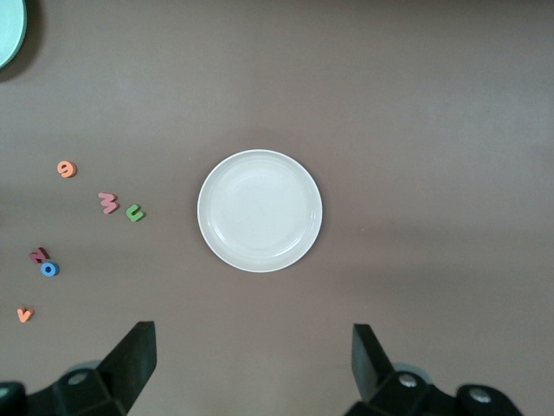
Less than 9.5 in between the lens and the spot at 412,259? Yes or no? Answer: No
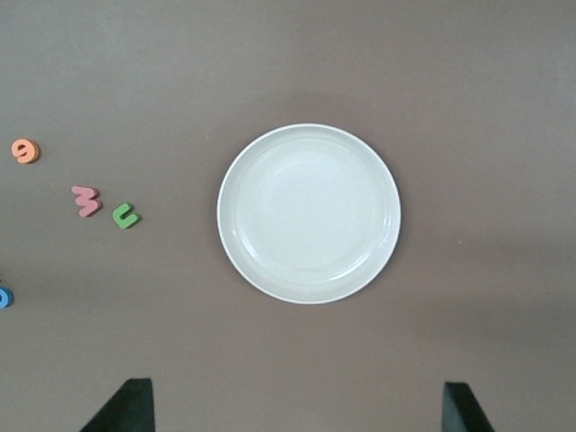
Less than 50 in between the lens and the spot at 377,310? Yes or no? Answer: Yes
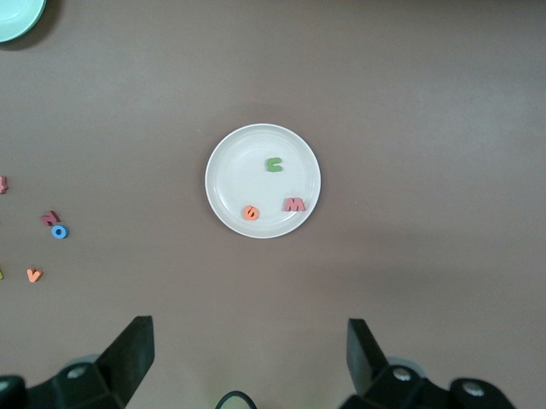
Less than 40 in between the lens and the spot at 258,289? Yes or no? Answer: Yes
